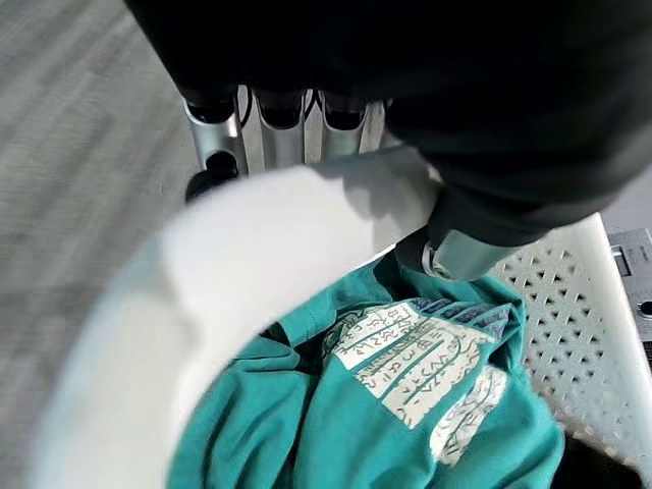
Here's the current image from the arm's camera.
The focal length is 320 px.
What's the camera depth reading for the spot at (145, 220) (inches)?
26.1 inches.

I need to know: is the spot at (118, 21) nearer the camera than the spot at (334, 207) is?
No.

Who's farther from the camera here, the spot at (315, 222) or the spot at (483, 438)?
The spot at (483, 438).

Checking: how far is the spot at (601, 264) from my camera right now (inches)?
7.9 inches.

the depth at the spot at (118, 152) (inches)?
26.2 inches.

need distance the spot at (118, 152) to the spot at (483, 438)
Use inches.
31.5 inches.

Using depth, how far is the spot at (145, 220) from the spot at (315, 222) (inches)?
28.2 inches.

